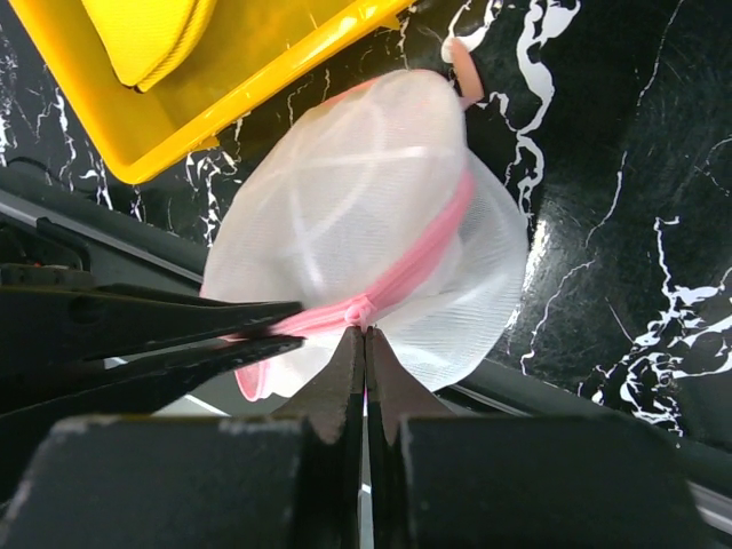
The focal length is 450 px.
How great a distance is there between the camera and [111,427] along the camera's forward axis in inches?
1.34

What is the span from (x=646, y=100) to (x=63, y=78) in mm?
332

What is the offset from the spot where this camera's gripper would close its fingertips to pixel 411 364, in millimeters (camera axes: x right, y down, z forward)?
(19, 16, 40)

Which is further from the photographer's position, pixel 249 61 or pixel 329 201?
pixel 249 61

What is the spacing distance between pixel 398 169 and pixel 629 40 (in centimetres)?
14.2

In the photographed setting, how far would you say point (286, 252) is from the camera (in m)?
0.179

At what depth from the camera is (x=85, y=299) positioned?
0.118 metres

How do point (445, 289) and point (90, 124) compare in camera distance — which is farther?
point (90, 124)

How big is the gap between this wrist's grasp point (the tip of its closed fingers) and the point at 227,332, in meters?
0.047

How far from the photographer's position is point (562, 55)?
0.736 feet

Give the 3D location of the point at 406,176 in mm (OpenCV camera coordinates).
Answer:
(13, -38, 165)

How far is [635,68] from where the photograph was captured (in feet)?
0.704

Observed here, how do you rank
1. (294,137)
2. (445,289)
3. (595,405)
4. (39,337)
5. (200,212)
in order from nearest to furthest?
(39,337), (445,289), (294,137), (595,405), (200,212)

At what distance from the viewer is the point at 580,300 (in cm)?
26.5

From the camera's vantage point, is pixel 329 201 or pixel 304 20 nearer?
pixel 329 201

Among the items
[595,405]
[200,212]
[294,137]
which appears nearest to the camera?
[294,137]

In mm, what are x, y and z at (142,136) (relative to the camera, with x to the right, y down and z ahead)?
(-156, -98, 304)

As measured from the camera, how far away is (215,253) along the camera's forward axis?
7.98 inches

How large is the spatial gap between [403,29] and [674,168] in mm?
161

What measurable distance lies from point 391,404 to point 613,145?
0.212m

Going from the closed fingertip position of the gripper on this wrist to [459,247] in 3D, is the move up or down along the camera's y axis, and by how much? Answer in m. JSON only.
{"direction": "up", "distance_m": 0.032}

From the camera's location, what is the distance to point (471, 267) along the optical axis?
0.594 feet

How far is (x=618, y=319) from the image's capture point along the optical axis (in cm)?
26.0

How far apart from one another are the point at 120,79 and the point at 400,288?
247 millimetres

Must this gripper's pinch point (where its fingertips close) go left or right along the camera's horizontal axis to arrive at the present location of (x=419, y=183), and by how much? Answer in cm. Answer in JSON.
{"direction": "right", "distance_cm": 1.9}

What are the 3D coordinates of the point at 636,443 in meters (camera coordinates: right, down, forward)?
(0.020, 0.012, 0.033)

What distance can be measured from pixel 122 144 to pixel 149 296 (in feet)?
0.668
